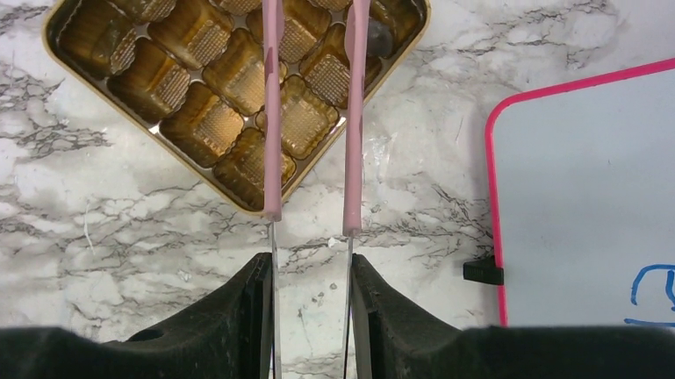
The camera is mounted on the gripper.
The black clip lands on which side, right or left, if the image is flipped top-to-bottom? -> Right
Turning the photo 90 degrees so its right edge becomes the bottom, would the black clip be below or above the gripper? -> Below
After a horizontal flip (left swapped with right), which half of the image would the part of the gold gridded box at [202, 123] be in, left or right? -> Right
